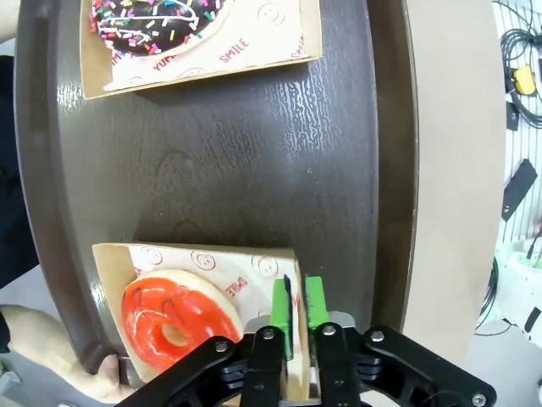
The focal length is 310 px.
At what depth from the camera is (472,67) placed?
0.36m

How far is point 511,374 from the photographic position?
84.6 cm

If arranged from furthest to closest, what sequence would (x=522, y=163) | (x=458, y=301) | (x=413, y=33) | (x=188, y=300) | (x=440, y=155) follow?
(x=522, y=163) > (x=458, y=301) > (x=440, y=155) > (x=413, y=33) > (x=188, y=300)

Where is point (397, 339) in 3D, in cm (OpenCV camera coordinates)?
(4.4, 4.6, 9.5)

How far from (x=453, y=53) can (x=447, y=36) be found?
0.03m

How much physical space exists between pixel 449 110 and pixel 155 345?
1.508 feet

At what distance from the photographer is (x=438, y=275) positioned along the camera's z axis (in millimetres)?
459

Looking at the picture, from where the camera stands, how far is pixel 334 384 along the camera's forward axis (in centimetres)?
7.2

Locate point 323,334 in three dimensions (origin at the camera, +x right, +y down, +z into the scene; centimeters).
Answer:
(1.9, 4.4, 10.0)

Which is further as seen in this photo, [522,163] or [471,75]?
[522,163]

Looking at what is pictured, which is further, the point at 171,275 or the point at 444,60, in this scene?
the point at 444,60

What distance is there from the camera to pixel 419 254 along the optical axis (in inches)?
17.64

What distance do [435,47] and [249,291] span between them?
42.0 cm

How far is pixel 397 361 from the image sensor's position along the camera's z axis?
0.09 meters

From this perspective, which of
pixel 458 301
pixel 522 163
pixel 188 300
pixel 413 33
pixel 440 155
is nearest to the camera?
pixel 188 300

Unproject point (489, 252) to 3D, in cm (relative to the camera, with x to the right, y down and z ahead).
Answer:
(38.9, 8.0, 44.6)

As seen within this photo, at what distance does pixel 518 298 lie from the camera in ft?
1.67

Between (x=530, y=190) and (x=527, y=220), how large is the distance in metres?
0.08

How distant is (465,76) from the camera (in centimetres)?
36.8

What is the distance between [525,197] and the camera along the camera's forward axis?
0.56 meters

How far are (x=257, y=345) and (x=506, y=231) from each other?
753 millimetres

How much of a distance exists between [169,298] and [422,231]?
398mm
